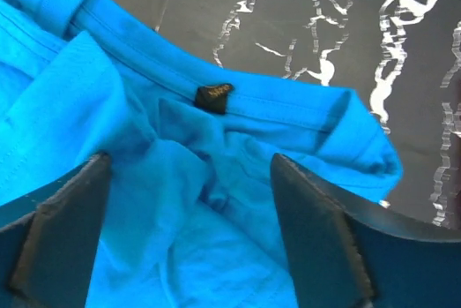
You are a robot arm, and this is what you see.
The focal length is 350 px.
Q1. Is a right pan the correct fix for the blue cloth near [61, 80] being off-centre?
A1. no

Q2. Which way should the blue cloth near [61, 80] slide to get closer to the centre of the photo, right or left?
A2. right

